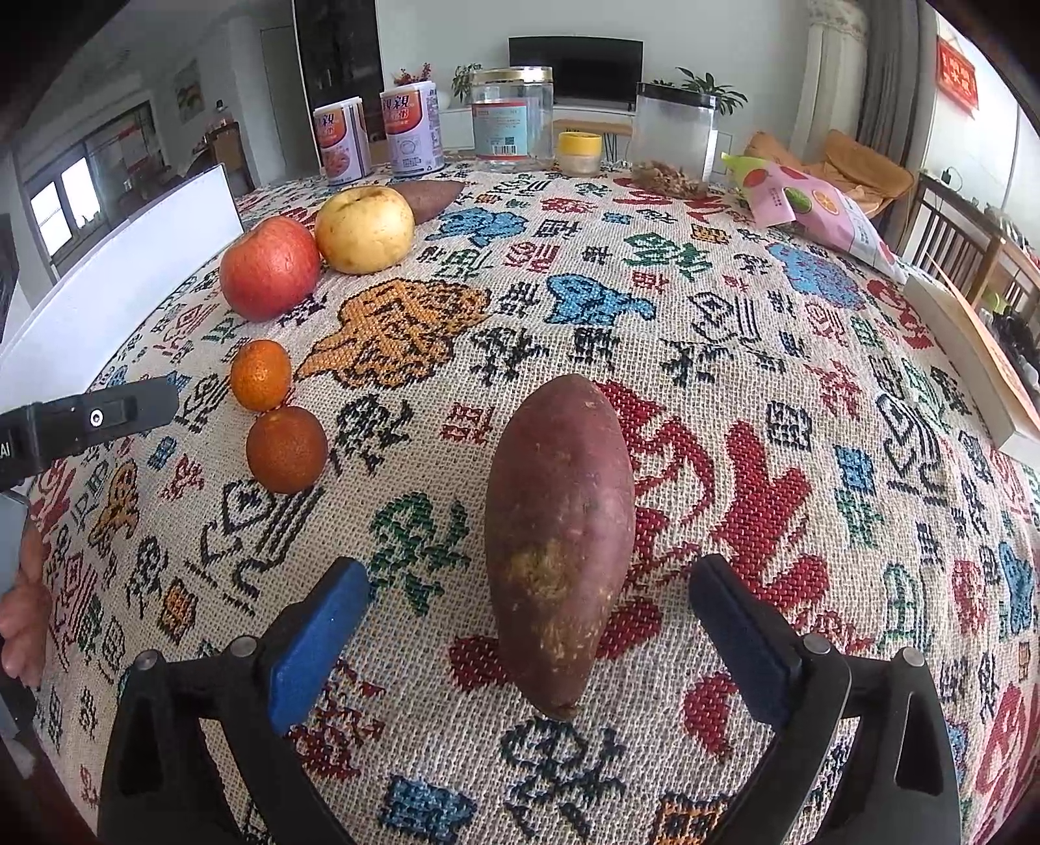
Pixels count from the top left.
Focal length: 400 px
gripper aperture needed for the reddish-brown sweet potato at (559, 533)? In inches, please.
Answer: 1.4 inches.
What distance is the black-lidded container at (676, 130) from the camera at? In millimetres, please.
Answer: 268 millimetres.
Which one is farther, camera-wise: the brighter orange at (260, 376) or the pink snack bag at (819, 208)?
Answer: The pink snack bag.
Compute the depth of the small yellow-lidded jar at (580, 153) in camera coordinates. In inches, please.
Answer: 12.9 inches.
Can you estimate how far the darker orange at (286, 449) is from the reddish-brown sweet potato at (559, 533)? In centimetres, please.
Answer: 9.4 centimetres.
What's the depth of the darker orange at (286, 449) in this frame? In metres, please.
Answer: 0.117 metres.
